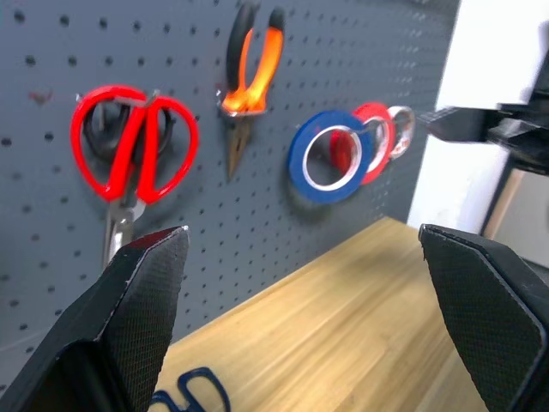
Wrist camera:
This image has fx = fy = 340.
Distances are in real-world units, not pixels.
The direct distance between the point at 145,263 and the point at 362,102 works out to 18.3 inches.
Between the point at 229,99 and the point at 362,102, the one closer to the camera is the point at 229,99.
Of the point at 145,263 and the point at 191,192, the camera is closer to the point at 145,263.
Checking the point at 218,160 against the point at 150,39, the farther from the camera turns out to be the point at 218,160.
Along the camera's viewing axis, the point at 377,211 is 26.1 inches out.
